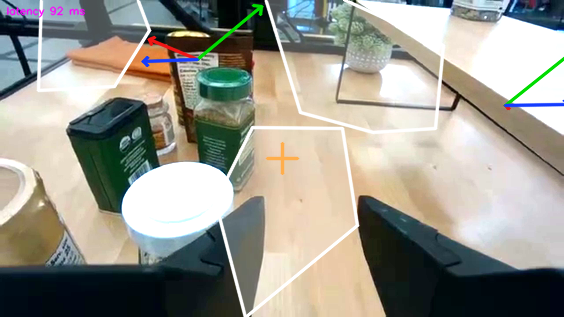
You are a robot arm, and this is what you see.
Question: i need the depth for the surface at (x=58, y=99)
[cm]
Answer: 39.9cm

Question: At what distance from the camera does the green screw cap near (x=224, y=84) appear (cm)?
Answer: 22.4cm

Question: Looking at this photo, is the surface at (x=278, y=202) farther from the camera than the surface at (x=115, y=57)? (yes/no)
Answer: No

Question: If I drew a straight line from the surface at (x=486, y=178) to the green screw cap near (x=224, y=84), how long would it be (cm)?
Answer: 31.4cm

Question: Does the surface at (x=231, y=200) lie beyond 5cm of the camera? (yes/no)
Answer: Yes

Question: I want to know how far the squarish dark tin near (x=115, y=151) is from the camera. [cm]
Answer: 21.6cm

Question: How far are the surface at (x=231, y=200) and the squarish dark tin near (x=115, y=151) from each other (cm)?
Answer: 14.4cm

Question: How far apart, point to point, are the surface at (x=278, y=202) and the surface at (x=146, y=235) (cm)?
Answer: 17.4cm

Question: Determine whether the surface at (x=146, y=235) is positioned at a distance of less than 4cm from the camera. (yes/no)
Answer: No

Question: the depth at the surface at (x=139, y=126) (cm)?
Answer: 23.7cm

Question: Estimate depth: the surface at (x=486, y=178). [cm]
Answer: 33.2cm

